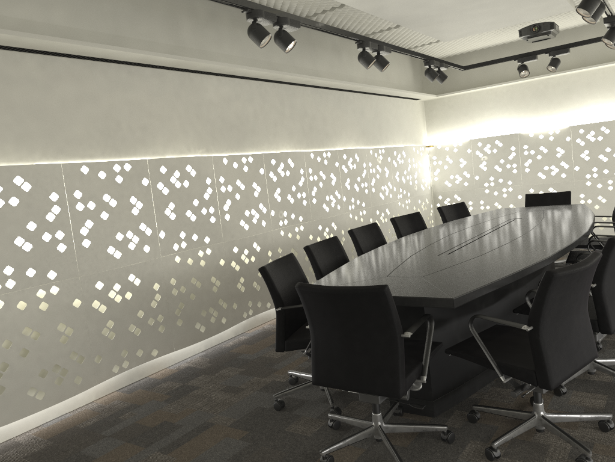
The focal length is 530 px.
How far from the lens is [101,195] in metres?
3.22

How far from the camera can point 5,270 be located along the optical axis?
9.17ft

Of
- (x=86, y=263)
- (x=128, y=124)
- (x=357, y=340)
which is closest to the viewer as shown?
(x=357, y=340)

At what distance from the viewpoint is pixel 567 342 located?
2.01m

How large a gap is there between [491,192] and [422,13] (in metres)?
3.93

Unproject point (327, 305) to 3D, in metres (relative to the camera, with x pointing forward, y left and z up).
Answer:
(2.10, -0.08, -0.29)

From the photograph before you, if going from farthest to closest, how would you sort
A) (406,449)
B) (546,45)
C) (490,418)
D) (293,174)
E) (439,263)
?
(546,45) > (293,174) > (439,263) > (490,418) > (406,449)

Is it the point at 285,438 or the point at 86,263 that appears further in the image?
the point at 86,263

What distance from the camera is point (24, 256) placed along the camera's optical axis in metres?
2.83

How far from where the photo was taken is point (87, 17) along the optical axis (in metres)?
3.23

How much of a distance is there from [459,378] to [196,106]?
2630mm

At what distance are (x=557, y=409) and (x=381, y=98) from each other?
4.63 metres

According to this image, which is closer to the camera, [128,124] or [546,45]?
[128,124]

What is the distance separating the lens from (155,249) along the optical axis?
351 cm

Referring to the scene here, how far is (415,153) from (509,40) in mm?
1722

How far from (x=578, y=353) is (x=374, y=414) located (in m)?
0.85

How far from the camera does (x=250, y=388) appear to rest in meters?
3.09

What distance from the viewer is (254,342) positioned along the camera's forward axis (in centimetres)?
397

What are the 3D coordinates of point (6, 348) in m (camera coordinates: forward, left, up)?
(2.79, 1.58, -0.61)

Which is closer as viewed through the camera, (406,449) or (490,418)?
(406,449)

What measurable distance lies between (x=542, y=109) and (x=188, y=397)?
5.60m

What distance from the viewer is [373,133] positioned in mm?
6187

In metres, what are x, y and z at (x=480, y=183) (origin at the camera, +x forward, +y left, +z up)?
(7.02, -2.27, 0.62)
